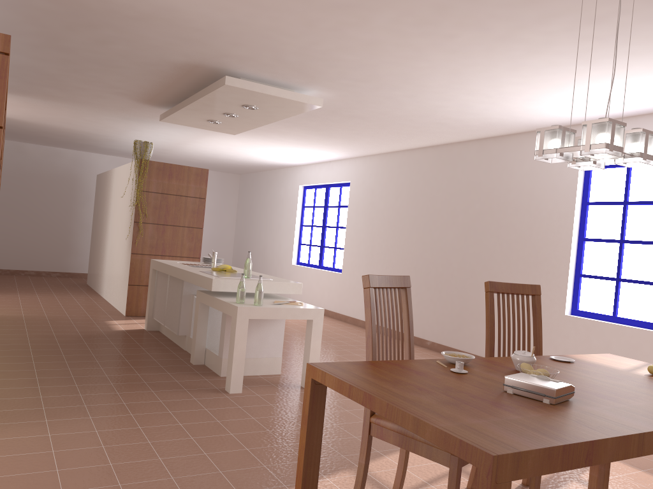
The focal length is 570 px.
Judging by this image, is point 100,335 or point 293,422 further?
point 100,335

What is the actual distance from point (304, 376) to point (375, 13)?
2.76m

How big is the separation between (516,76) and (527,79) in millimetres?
95

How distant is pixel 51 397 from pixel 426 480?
8.03ft

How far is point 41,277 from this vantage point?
1069 centimetres

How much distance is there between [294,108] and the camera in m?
5.13

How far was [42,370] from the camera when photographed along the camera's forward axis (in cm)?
432

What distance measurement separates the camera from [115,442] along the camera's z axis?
9.99ft

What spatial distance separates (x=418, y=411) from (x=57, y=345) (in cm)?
456

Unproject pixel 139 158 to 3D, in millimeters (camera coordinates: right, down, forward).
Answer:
(-2353, -1090, 7133)

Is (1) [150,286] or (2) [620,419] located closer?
(2) [620,419]

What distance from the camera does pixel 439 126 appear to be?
19.5ft

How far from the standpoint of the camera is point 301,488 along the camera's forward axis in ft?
6.63

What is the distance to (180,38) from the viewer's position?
3.93 m

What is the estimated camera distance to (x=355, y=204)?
336 inches

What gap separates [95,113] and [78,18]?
348 cm

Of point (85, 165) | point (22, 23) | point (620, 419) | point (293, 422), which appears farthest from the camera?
point (85, 165)

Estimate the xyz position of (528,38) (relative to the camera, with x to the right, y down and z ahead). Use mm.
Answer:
(1198, -1224, 3356)

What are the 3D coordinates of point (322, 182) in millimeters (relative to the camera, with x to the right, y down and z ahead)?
(-69, -1041, 9466)

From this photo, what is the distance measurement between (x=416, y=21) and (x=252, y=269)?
350 inches

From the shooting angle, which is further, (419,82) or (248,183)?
(248,183)

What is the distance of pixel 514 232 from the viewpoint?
5858 mm

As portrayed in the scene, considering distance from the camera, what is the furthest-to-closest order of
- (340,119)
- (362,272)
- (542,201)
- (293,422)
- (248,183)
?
(248,183)
(362,272)
(340,119)
(542,201)
(293,422)
